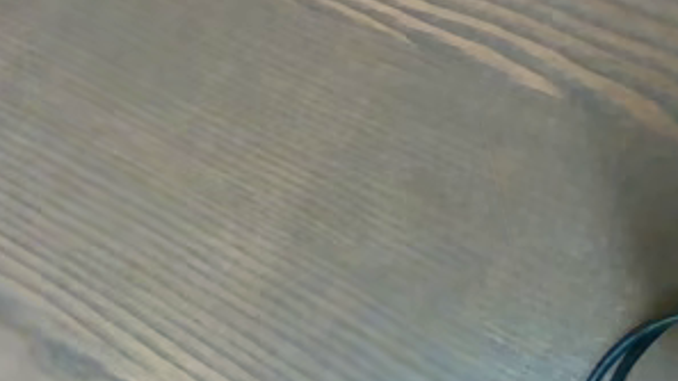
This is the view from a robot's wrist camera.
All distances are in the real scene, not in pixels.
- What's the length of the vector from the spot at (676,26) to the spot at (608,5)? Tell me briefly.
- It's about 3.1 cm.
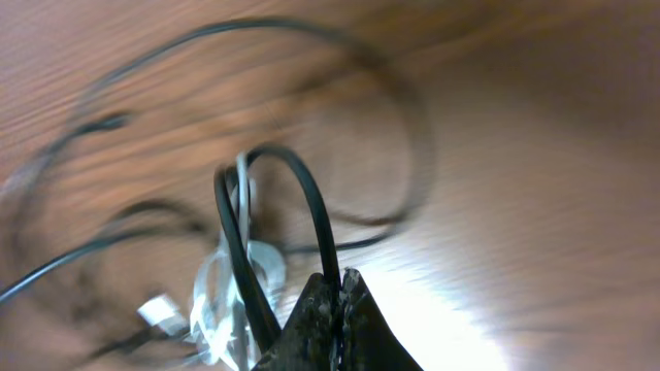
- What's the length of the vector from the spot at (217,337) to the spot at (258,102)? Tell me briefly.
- It's about 17.0 cm.
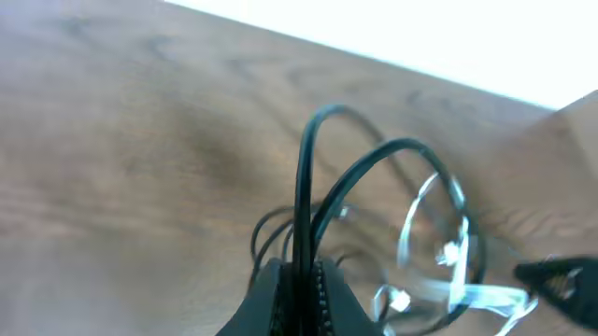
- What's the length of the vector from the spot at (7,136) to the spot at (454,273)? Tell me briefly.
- It's about 55.6 cm.
